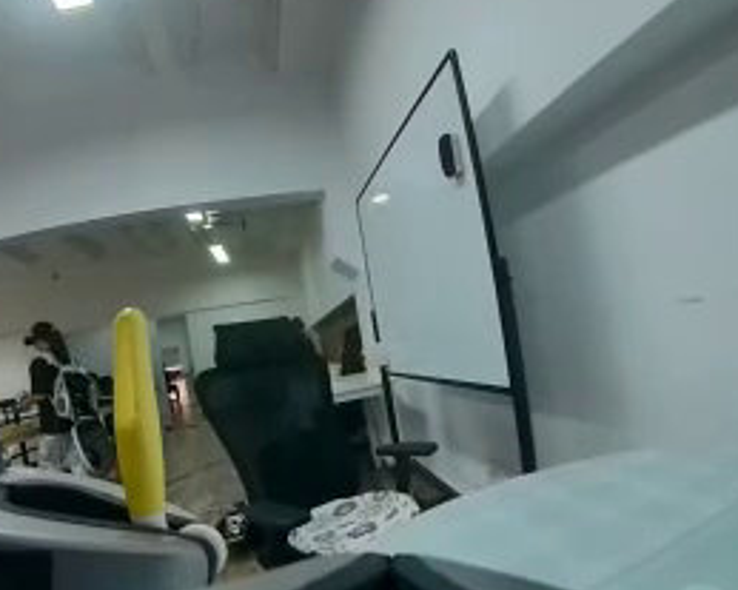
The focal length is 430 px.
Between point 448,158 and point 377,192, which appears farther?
point 377,192

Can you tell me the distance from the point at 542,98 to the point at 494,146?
0.26 m

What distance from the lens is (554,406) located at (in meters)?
1.33

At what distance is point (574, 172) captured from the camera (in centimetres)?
113.2

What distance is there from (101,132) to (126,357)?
11.560 feet

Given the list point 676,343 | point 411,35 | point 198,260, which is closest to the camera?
point 676,343

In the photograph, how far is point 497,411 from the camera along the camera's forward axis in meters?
1.73

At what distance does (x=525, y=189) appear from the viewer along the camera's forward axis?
1.36 meters

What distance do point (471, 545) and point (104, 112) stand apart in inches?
142.43

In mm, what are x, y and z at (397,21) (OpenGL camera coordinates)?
(121, 1268, -1834)

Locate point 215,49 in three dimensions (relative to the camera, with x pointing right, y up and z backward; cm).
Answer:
(-118.9, 190.6, -305.3)

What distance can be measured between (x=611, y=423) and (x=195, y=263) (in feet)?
15.32

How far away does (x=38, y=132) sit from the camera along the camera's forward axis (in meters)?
2.74

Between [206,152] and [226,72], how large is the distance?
2.277 ft

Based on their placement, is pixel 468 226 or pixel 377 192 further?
pixel 377 192

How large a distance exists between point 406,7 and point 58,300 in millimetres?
4741

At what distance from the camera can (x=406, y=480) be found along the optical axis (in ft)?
4.77

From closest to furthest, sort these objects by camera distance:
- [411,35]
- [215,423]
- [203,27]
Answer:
[215,423], [411,35], [203,27]

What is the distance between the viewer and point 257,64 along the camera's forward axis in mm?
3196

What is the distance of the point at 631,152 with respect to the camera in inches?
36.31

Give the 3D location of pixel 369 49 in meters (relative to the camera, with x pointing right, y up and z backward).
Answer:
(-0.009, 1.380, -2.276)

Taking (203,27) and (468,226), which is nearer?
(468,226)

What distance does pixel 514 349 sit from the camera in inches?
39.67
